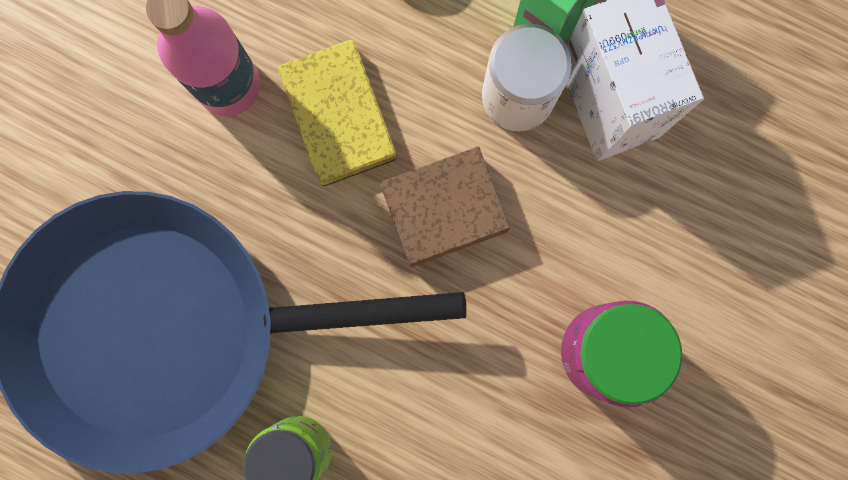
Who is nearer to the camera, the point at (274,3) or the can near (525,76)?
The can near (525,76).

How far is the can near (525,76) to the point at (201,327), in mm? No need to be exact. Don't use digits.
Three hundred sixty-two millimetres.

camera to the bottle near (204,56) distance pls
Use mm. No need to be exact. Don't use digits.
Eight hundred thirty-three millimetres.

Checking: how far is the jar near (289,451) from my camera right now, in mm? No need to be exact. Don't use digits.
Eight hundred forty-one millimetres.

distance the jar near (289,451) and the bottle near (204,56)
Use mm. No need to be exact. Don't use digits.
Three hundred nine millimetres.

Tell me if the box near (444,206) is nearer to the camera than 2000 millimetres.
Yep.

